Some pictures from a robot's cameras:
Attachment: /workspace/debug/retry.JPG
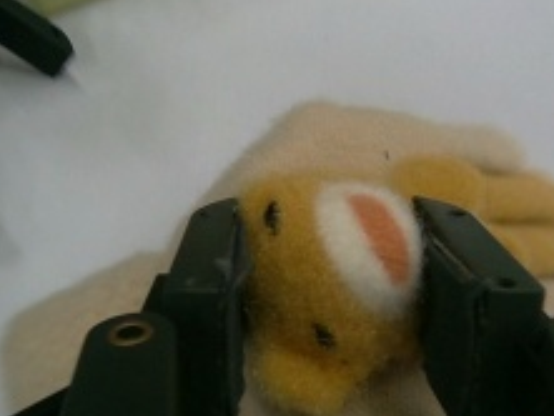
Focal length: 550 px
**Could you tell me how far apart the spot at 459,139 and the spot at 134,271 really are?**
13.1 cm

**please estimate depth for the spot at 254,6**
26.7 cm

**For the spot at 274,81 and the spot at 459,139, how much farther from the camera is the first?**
3.1 cm

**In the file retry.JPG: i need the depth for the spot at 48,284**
19.1 cm

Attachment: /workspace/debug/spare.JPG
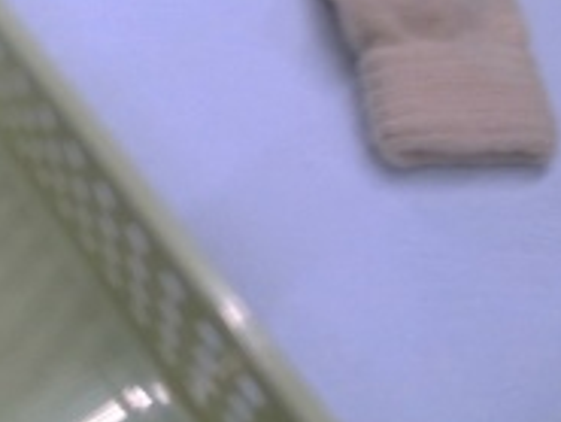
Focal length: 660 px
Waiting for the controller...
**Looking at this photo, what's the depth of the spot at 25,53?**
16.6 cm

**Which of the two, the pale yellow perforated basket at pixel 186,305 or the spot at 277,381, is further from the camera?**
The pale yellow perforated basket at pixel 186,305

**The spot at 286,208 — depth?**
24.9 cm

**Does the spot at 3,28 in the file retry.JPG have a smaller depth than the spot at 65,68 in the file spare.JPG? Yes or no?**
Yes

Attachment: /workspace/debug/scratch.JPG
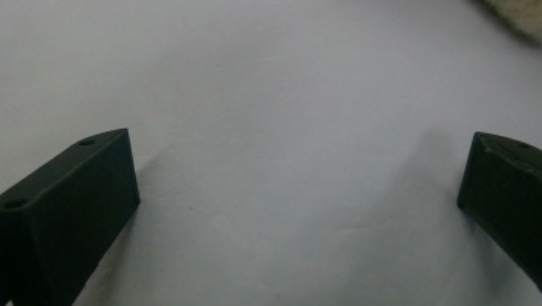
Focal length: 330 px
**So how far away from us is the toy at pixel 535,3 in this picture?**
11.5 cm

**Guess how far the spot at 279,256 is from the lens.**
9.2 cm

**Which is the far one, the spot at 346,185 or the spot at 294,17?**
The spot at 294,17

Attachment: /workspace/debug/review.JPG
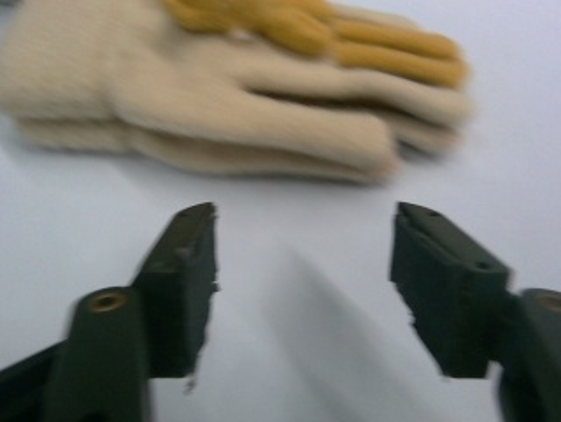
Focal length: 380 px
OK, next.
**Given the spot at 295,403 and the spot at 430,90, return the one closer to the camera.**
The spot at 295,403

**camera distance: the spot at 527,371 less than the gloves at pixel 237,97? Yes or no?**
Yes

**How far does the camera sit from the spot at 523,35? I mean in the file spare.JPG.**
29.4 cm

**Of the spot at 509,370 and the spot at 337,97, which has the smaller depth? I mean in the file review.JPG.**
The spot at 509,370

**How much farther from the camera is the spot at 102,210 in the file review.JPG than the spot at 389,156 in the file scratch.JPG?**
4.8 cm

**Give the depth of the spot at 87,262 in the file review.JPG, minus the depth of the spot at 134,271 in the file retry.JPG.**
-5.1 cm

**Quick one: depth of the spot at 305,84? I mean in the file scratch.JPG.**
11.4 cm

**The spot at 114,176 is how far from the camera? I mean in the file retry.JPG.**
21.5 cm

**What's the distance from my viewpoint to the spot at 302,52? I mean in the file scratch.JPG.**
12.0 cm

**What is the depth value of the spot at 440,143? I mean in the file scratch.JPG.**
10.6 cm

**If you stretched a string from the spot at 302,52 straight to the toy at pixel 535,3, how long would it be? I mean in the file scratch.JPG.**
8.4 cm

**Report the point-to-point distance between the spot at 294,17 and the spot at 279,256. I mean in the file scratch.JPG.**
8.8 cm

